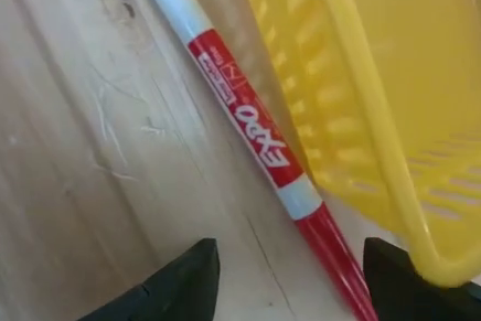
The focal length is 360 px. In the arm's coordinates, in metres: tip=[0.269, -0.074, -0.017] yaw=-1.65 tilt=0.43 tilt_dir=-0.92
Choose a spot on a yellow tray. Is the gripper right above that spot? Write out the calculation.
Yellow tray: pixel (445, 81)
Where the gripper would land: (287, 246)
Gap right in the image ≈ 0.057 m
Gap up in the image ≈ 0.055 m
Image right, in the arm's axes = (cos(yaw), sin(yaw)) = (cos(-1.65), sin(-1.65)) = (-0.079, -0.997)
Image up, in the arm's axes = (-sin(yaw), cos(yaw)) = (0.997, -0.079)
Move = gap right · image right + gap up · image up = 0.057 · (-0.079, -0.997) + 0.055 · (0.997, -0.079) = (0.050, -0.061) m
New position = tip + move = (0.269, -0.074) + (0.050, -0.061) = (0.319, -0.135) m
Length of the move = √(0.050² + (-0.061)²) = 0.079 m
Lined up (within 0.02 m)? 0.079 ≥ 0.02, so no
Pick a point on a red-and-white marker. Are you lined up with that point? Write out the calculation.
Red-and-white marker: pixel (250, 119)
Where the gripper would land: (287, 246)
Gap right in the image ≈ -0.014 m
Gap up in the image ≈ 0.038 m
Image right, in the arm's axes = (cos(yaw), sin(yaw)) = (cos(-1.65), sin(-1.65)) = (-0.079, -0.997)
Image up, in the arm's axes = (-sin(yaw), cos(yaw)) = (0.997, -0.079)
Move = gap right · image right + gap up · image up = -0.014 · (-0.079, -0.997) + 0.038 · (0.997, -0.079) = (0.039, 0.011) m
New position = tip + move = (0.269, -0.074) + (0.039, 0.011) = (0.308, -0.063) m
Length of the move = √(0.039² + 0.011²) = 0.041 m
Lined up (within 0.02 m)? 0.041 ≥ 0.02, so no
